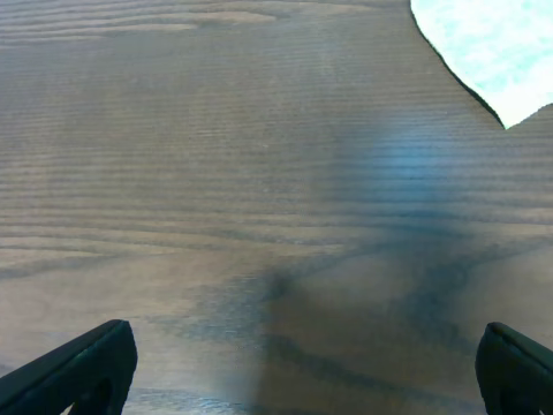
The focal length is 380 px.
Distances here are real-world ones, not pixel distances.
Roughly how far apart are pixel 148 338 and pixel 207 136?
0.12 meters

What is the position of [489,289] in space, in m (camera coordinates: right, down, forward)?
(0.102, 0.040, 0.172)

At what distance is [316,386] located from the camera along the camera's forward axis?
0.553ft

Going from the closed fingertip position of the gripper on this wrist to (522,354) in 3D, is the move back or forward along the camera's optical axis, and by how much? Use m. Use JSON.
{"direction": "back", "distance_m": 0.022}

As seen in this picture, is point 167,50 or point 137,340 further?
point 167,50

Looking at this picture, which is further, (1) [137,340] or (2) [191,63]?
(2) [191,63]

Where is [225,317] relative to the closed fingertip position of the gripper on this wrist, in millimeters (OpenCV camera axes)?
(-31, 21, 95)

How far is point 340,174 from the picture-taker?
0.21 m

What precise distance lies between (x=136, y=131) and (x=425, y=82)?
0.622ft

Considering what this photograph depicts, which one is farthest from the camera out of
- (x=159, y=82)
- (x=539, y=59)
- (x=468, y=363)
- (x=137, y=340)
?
(x=159, y=82)

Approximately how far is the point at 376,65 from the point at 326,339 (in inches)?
6.90

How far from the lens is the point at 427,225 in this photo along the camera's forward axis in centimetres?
19.1

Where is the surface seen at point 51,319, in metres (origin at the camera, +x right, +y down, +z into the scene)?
(-0.119, 0.060, 0.205)

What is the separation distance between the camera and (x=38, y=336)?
203 mm

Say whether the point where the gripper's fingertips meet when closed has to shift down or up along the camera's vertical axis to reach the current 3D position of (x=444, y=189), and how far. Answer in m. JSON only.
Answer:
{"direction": "up", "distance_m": 0.044}

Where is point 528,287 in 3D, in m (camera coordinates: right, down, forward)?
(0.120, 0.038, 0.170)

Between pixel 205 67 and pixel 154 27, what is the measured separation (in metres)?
0.07

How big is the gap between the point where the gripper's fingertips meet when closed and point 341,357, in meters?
0.09

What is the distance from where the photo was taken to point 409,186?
0.663ft

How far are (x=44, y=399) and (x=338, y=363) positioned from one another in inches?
5.13

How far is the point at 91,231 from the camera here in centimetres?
22.5

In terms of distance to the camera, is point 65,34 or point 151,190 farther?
point 65,34

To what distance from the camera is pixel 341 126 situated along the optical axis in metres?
0.23

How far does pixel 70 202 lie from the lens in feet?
0.78

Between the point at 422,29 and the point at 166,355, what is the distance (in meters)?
0.26

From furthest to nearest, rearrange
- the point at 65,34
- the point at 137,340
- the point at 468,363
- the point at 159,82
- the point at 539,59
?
the point at 65,34, the point at 159,82, the point at 539,59, the point at 137,340, the point at 468,363

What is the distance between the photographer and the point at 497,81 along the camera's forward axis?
0.22 metres
